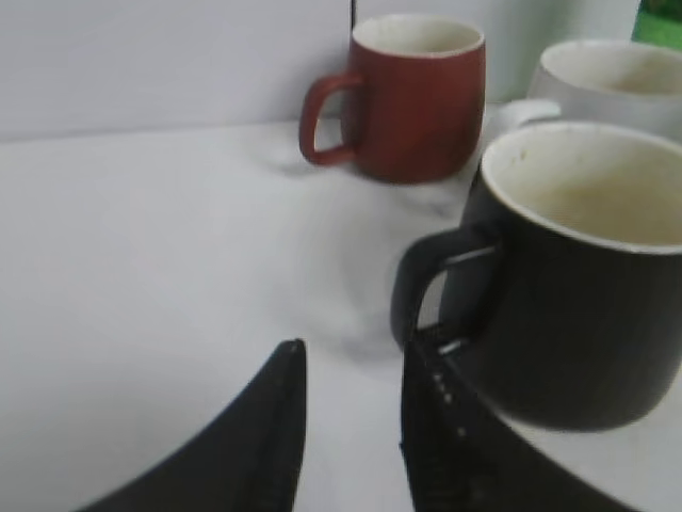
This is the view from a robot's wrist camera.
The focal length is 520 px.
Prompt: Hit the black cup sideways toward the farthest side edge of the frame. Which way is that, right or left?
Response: Left

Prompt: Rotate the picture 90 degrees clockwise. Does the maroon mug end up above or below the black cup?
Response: Above

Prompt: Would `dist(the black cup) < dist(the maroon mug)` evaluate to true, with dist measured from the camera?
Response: Yes

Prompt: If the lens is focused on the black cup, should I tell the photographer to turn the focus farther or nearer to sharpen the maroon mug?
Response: Farther

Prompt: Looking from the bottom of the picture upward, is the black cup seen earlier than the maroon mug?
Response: Yes

